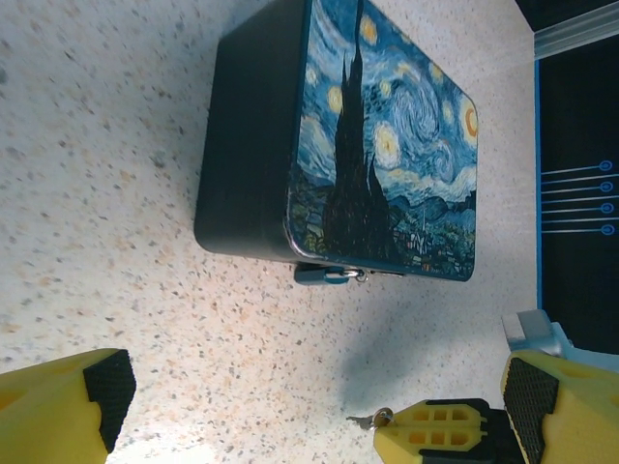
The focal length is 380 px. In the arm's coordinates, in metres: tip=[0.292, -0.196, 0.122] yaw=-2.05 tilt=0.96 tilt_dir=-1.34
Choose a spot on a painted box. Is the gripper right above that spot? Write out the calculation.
Painted box: pixel (340, 149)
Going straight down, the gripper lands at: (135, 322)
Gap right in the image ≈ 0.053 m
Gap up in the image ≈ 0.075 m
Image right, in the arm's axes = (cos(yaw), sin(yaw)) = (cos(-2.05), sin(-2.05)) = (-0.461, -0.887)
Image up, in the arm's axes = (-sin(yaw), cos(yaw)) = (0.887, -0.461)
Move = gap right × image right + gap up × image up = 0.053 × (-0.461, -0.887) + 0.075 × (0.887, -0.461) = (0.042, -0.082) m
Goal = tip + move = (0.292, -0.196) + (0.042, -0.082) = (0.334, -0.278) m
Distance to move = √(0.042² + (-0.082)²) = 0.092 m
Lined up (within 0.02 m)? 0.092 ≥ 0.02, so no
